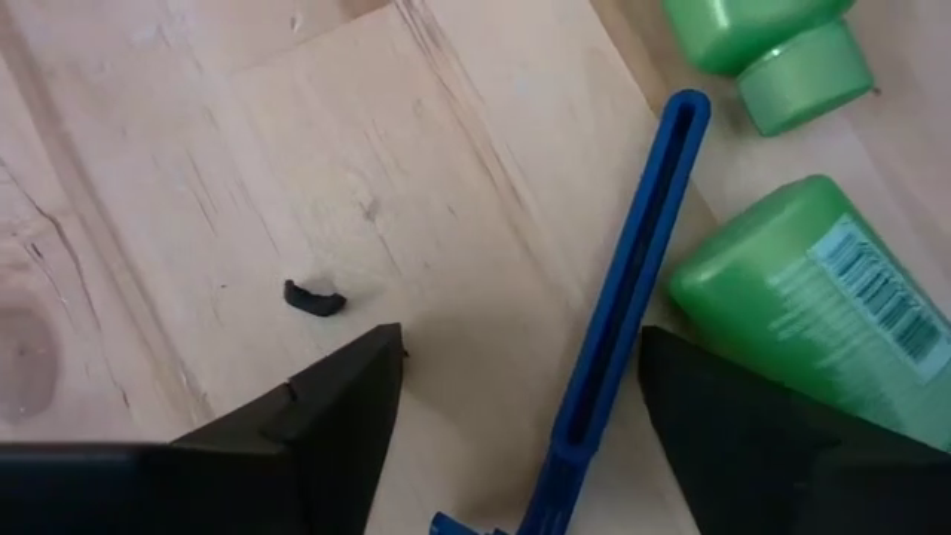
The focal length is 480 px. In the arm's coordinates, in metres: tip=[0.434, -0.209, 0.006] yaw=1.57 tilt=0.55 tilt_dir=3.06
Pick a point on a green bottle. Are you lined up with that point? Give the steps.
Green bottle: at (699, 275)
Spot straight below the gripper: (522, 355)
Offset right in the image ≈ 0.026 m
Offset up in the image ≈ 0.012 m
Image right, in the arm's axes = (cos(yaw), sin(yaw)) = (cos(1.57), sin(1.57)) = (0.001, 1.000)
Image up, in the arm's axes = (-sin(yaw), cos(yaw)) = (-1.000, 0.001)
Move = offset right × image right + offset up × image up = 0.026 × (0.001, 1.000) + 0.012 × (-1.000, 0.001) = (-0.012, 0.026) m
Target = tip + move = (0.434, -0.209) + (-0.012, 0.026) = (0.422, -0.183) m
Distance to move = √((-0.012)² + 0.026²) = 0.029 m
Lined up (within 0.02 m)? 0.029 ≥ 0.02, so no
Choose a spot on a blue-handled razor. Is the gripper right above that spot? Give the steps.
Blue-handled razor: at (624, 311)
Spot straight below the gripper: (522, 355)
Offset right in the image ≈ 0.015 m
Offset up in the image ≈ 0.007 m
Image right, in the arm's axes = (cos(yaw), sin(yaw)) = (cos(1.57), sin(1.57)) = (0.001, 1.000)
Image up, in the arm's axes = (-sin(yaw), cos(yaw)) = (-1.000, 0.001)
Move = offset right × image right + offset up × image up = 0.015 × (0.001, 1.000) + 0.007 × (-1.000, 0.001) = (-0.007, 0.015) m
Target = tip + move = (0.434, -0.209) + (-0.007, 0.015) = (0.427, -0.194) m
Distance to move = √((-0.007)² + 0.015²) = 0.017 m
Lined up (within 0.02 m)? 0.017 < 0.02, so yes
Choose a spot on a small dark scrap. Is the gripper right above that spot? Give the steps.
Small dark scrap: at (311, 297)
Spot straight below the gripper: (522, 355)
Offset right in the image ≈ -0.042 m
Offset up in the image ≈ 0.010 m
Image right, in the arm's axes = (cos(yaw), sin(yaw)) = (cos(1.57), sin(1.57)) = (0.001, 1.000)
Image up, in the arm's axes = (-sin(yaw), cos(yaw)) = (-1.000, 0.001)
Move = offset right × image right + offset up × image up = -0.042 × (0.001, 1.000) + 0.010 × (-1.000, 0.001) = (-0.010, -0.042) m
Target = tip + move = (0.434, -0.209) + (-0.010, -0.042) = (0.424, -0.251) m
Distance to move = √((-0.010)² + (-0.042)²) = 0.043 m
Lined up (within 0.02 m)? 0.043 ≥ 0.02, so no
